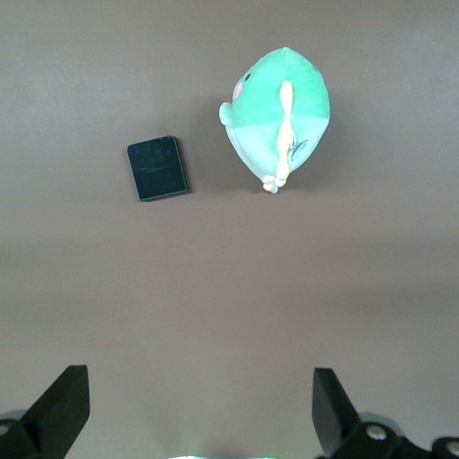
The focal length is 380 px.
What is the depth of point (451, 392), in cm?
62.4
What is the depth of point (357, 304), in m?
0.60
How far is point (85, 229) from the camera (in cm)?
58.8
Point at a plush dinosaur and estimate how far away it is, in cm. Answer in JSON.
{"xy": [276, 117], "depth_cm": 37.1}
